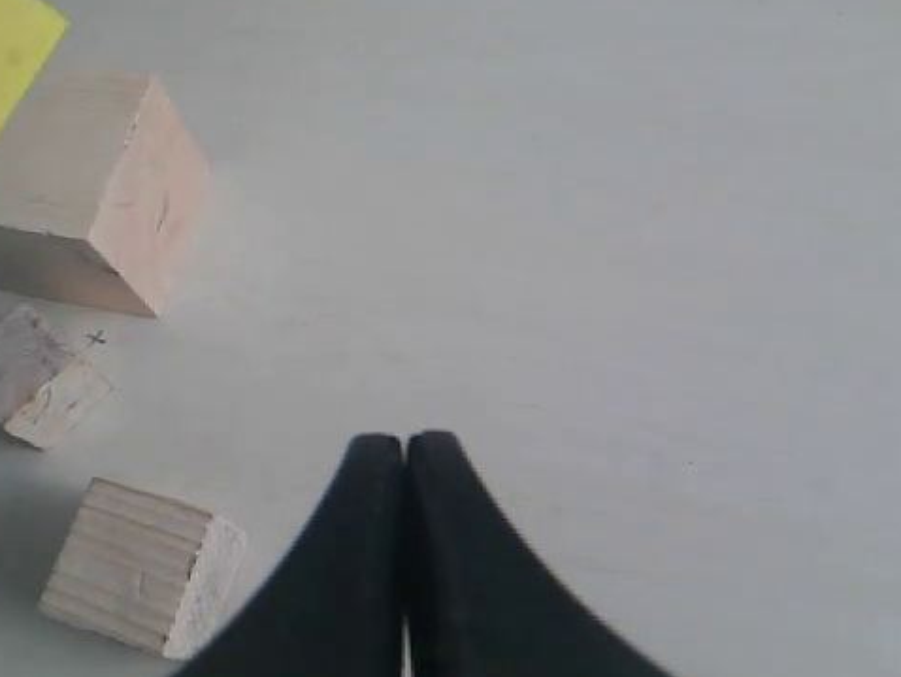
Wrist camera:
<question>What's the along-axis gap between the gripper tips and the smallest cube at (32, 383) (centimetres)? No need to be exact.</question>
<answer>23 centimetres</answer>
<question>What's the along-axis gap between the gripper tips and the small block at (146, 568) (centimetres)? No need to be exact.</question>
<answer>17 centimetres</answer>
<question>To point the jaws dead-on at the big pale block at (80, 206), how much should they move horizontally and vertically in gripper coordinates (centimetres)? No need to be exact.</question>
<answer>12 centimetres to the left, 4 centimetres down</answer>
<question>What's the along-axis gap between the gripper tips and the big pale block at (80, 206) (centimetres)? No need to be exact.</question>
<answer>24 centimetres</answer>
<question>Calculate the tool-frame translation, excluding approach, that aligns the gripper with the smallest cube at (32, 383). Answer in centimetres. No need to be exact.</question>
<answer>14 centimetres to the left, 11 centimetres down</answer>
